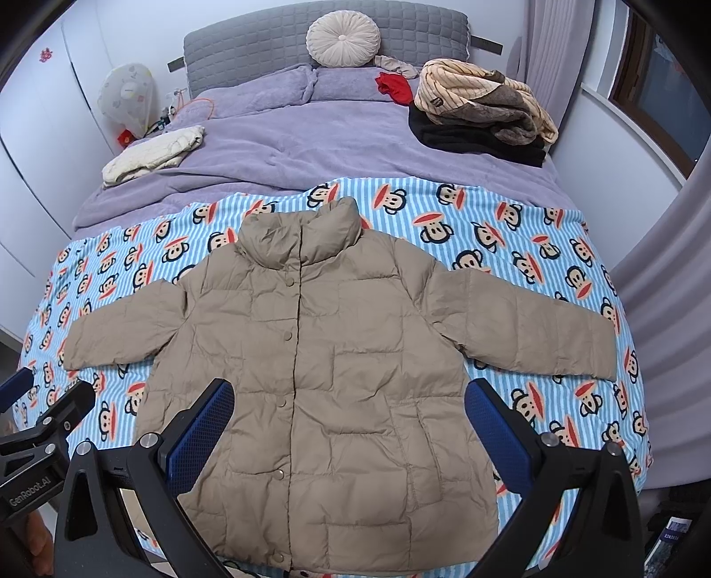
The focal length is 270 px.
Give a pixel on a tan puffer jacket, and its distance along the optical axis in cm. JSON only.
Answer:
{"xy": [329, 351], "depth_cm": 39.6}

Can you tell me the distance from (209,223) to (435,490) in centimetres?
68.3

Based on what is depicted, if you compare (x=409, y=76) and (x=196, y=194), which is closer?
(x=196, y=194)

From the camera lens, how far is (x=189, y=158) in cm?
72.2

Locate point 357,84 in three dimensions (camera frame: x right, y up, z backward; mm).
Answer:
(41, 1011, -959)

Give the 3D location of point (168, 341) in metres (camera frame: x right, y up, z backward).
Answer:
(-0.326, -0.068, -0.417)

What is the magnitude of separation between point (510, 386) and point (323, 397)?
0.981ft

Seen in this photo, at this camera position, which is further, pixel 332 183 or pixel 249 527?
pixel 332 183

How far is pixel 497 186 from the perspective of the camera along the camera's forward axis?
1.927 ft

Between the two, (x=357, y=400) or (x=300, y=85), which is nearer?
(x=357, y=400)

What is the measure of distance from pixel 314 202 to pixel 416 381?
0.427 m

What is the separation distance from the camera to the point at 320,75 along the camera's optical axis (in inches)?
39.23

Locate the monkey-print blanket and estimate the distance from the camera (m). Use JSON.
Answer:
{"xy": [525, 231], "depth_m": 0.524}

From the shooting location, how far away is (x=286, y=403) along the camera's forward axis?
36.3cm

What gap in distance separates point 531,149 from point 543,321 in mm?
616

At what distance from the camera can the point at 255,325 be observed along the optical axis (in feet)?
1.409

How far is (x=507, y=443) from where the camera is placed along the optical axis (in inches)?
2.88

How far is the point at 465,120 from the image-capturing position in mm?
608

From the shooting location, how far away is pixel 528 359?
0.371 meters
